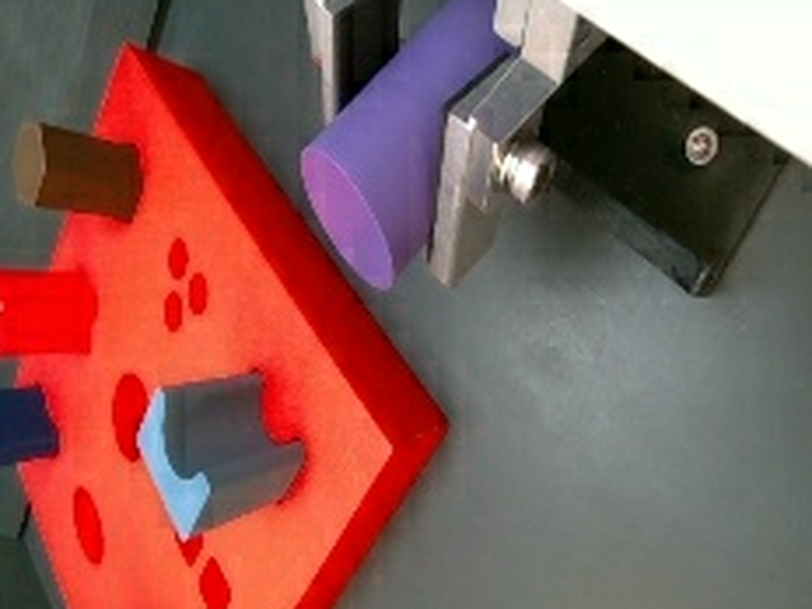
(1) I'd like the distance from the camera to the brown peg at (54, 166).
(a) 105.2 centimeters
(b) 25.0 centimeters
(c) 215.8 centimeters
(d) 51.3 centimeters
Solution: b
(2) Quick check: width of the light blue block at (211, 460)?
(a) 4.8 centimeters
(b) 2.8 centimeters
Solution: a
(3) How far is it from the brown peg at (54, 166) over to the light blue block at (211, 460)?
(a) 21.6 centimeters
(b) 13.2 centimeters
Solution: b
